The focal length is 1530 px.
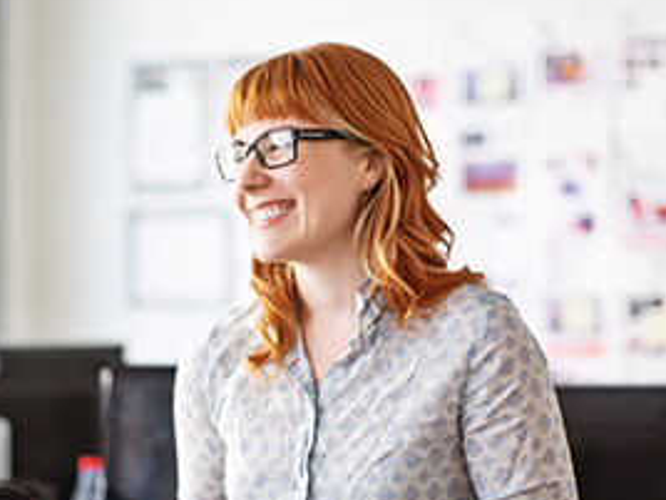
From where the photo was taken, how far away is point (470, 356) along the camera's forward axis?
1411mm

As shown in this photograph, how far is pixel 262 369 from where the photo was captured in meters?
1.53

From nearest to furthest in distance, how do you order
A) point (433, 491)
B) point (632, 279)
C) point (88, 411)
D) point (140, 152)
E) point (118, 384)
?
1. point (433, 491)
2. point (118, 384)
3. point (88, 411)
4. point (632, 279)
5. point (140, 152)

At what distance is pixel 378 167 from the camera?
1.52 meters

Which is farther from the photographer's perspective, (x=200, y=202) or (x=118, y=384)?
(x=200, y=202)

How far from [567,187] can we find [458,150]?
0.96 ft

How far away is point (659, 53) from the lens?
3.50 m

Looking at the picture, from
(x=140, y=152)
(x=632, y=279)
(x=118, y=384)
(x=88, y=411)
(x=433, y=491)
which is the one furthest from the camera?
(x=140, y=152)

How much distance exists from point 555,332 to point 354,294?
7.00 feet

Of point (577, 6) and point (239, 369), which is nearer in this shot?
point (239, 369)

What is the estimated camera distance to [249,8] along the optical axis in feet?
13.2

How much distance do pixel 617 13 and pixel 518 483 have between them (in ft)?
7.71

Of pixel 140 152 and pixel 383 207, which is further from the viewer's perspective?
pixel 140 152

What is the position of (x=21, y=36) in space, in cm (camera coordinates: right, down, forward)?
(-89, -61, 434)

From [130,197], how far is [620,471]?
7.76 feet

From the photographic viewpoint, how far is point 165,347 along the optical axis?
4074 mm

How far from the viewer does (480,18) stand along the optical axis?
3712mm

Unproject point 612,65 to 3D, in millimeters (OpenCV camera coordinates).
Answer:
(639, -420, 3546)

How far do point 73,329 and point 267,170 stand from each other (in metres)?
2.84

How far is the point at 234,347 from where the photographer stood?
1.60 meters

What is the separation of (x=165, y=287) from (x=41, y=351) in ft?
4.70

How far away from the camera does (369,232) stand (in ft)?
5.01

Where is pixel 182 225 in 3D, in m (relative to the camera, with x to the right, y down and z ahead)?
(-0.40, -0.07, 4.08)
